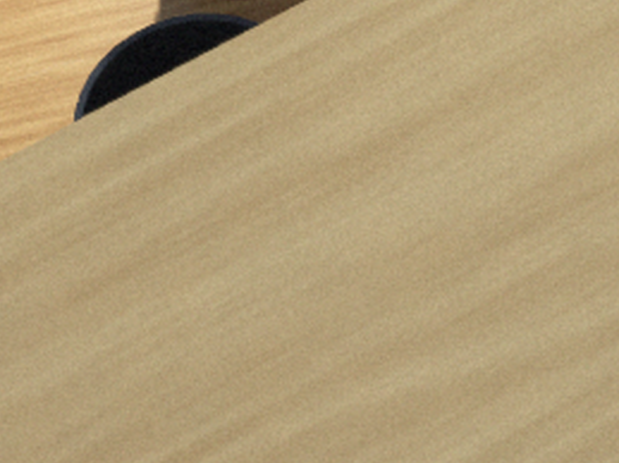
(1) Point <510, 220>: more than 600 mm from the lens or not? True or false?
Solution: False
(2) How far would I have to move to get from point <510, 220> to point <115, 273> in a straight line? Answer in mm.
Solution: 83 mm
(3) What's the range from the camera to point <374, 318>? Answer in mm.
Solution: 408 mm
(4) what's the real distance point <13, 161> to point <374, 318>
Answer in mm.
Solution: 89 mm
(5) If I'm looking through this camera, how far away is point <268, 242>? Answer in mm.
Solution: 420 mm
